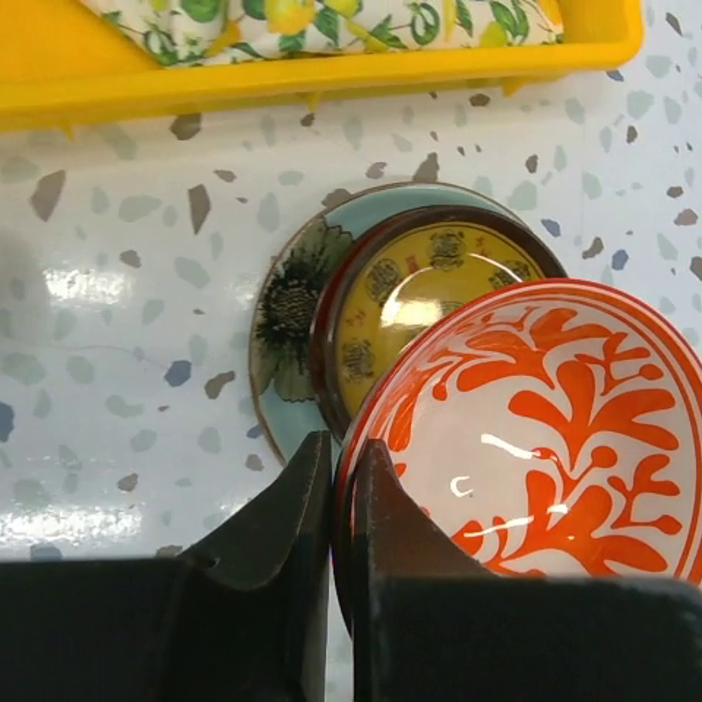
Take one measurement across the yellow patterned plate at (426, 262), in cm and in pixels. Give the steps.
Actual size ~ 13.1 cm
Edges: (312, 365), (512, 220)
Size in pixels = sqrt((512 - 312)**2 + (365 - 220)**2) = 247 px
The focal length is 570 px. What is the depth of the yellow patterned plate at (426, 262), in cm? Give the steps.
Distance from the camera = focal length * actual size / size in pixels = 570 * 13.1 / 247 = 30.2 cm
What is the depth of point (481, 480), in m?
0.181
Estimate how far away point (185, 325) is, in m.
0.309
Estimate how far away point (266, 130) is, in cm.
31.9
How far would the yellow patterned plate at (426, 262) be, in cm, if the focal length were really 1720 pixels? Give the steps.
Distance from the camera = focal length * actual size / size in pixels = 1720 * 13.1 / 247 = 91.2 cm
